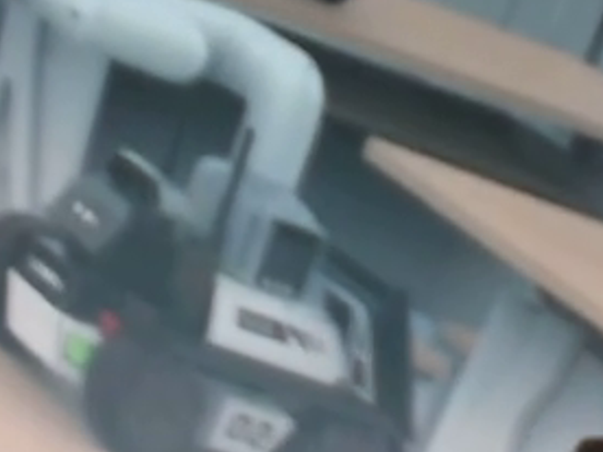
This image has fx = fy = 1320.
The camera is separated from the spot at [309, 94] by 147 mm.
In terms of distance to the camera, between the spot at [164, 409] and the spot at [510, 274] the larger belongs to the spot at [164, 409].
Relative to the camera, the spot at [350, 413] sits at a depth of 155 mm.
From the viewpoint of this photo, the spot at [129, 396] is 168 mm away.
